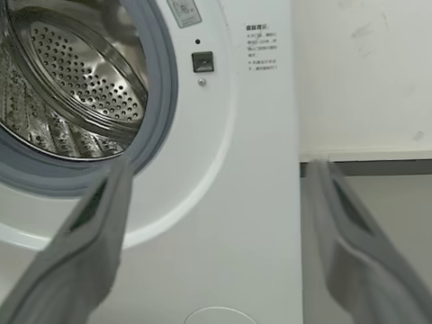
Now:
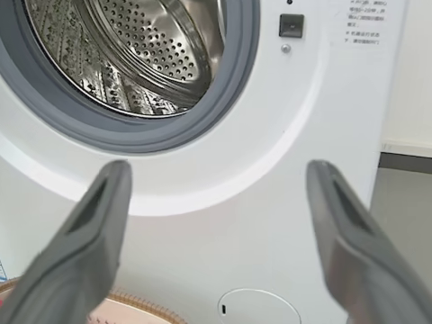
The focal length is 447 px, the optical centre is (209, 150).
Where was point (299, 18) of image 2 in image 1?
[208, 54]
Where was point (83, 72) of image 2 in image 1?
[30, 126]
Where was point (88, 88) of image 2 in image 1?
[36, 140]
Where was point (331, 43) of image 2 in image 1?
[238, 73]
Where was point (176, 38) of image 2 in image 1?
[117, 82]
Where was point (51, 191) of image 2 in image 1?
[8, 243]
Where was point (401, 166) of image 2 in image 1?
[343, 172]
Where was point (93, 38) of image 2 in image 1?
[37, 92]
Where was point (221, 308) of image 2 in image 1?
out of view
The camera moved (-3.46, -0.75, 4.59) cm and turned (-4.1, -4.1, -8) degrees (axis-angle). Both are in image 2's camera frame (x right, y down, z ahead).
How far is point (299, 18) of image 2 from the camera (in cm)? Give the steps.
In image 1: (208, 54)
Lens distortion: small
With the camera's turn undone = (208, 54) rotated by (4.1, 4.1, 8) degrees = (256, 23)
Parallax in x = 256 - 299 = -43 px
Pixels from centre = 256 - 209 = 47 px
Depth = (focal length × move right - pixels from centre × move ahead) / parallax = (447 × (-3.46) - 47 × 4.59) / (-43) = (-1546.62 - 215.73) / (-43) = -1762.35 / (-43) = 41.0 cm
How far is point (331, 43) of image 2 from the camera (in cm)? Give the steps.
In image 1: (238, 73)
Lens distortion: small
With the camera's turn undone = (238, 73) rotated by (4.1, 4.1, 8) degrees = (284, 46)
Parallax in x = 284 - 331 = -47 px
Pixels from centre = 284 - 209 = 75 px
Depth = (focal length × move right - pixels from centre × move ahead) / parallax = (447 × (-3.46) - 75 × 4.59) / (-47) = (-1546.62 - 344.25) / (-47) = -1890.87 / (-47) = 40.2 cm
